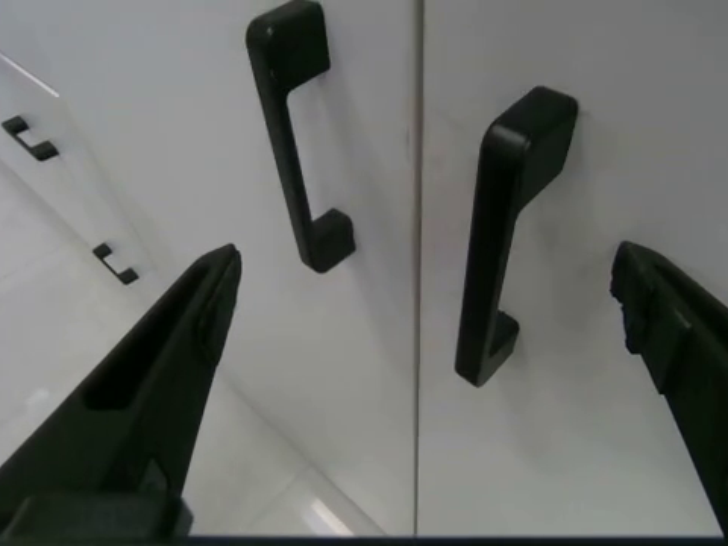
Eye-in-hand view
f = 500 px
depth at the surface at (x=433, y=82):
13.3 centimetres.
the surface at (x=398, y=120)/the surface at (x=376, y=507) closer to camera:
The surface at (x=398, y=120).
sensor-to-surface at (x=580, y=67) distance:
10.2 centimetres.
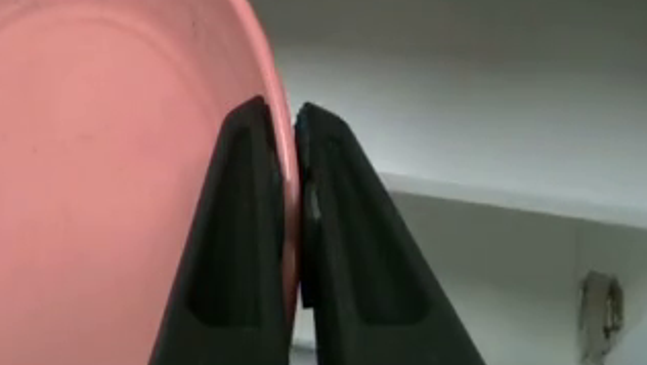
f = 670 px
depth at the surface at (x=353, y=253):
9.1 centimetres.
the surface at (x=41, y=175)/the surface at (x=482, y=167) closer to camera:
The surface at (x=41, y=175).
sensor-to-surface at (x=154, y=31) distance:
15.0 centimetres.
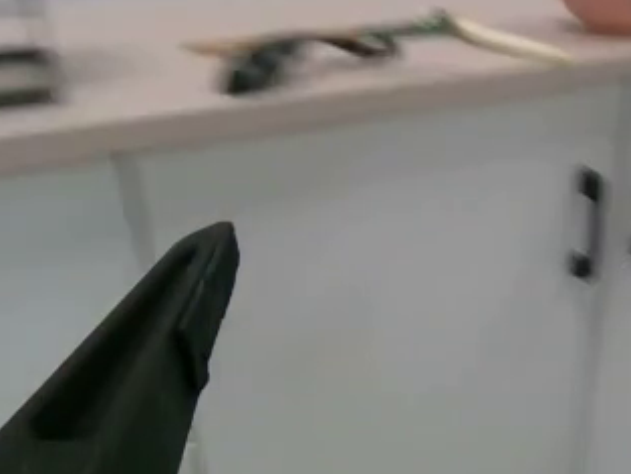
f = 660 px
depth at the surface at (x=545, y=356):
60.9 centimetres.
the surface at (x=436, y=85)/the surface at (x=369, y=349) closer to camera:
The surface at (x=436, y=85).
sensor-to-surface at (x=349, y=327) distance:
50.8 centimetres.
